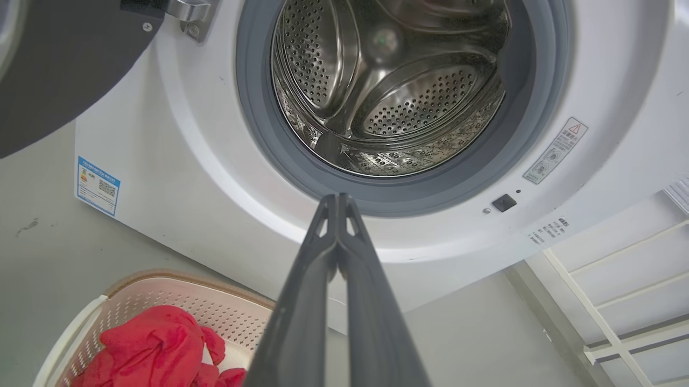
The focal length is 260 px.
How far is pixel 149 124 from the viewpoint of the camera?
1.074 ft

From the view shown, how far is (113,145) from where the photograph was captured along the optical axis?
357mm

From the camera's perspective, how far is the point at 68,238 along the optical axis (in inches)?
16.95

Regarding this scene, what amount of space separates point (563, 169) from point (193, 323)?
529 millimetres

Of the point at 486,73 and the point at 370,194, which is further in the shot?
the point at 486,73

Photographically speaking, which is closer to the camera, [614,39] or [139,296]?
[614,39]

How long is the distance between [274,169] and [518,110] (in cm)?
30.7

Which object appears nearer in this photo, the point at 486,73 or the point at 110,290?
the point at 110,290

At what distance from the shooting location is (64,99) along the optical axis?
8.59 inches

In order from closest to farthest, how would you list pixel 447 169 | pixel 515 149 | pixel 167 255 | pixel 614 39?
1. pixel 614 39
2. pixel 515 149
3. pixel 447 169
4. pixel 167 255

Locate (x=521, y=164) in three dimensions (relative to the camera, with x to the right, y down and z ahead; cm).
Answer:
(21.5, -2.7, 31.2)

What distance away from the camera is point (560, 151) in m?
0.295

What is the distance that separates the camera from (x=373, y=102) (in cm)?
68.5

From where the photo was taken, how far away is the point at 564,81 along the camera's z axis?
0.253 m

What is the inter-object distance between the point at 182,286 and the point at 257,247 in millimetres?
119

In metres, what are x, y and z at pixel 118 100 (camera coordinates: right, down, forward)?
(-0.271, -0.105, 0.313)

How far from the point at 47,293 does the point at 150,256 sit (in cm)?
14.6

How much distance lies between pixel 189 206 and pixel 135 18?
0.271m

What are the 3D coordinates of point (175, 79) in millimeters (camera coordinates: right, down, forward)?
(-194, -124, 302)

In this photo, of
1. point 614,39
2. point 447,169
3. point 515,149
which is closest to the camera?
point 614,39

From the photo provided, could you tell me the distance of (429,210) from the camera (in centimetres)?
37.0

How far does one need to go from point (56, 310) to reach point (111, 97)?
0.333 metres

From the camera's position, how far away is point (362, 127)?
0.732 metres
